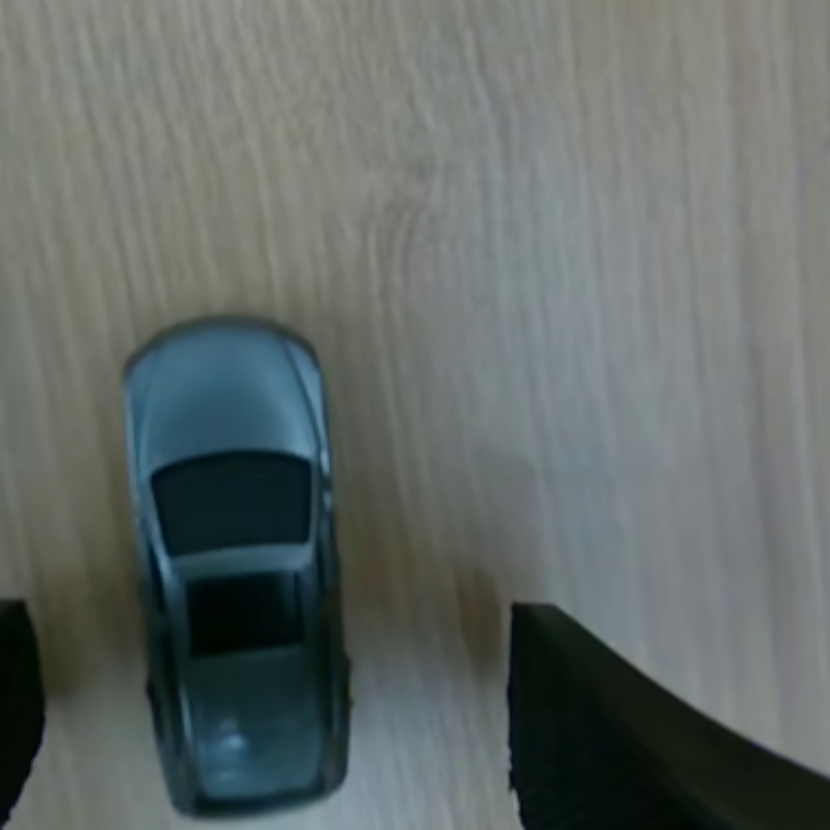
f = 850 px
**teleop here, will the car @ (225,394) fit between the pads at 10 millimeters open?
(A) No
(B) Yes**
A

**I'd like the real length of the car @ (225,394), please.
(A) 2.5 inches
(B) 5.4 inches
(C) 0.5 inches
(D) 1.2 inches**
A

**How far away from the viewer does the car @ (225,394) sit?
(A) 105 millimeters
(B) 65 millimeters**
A

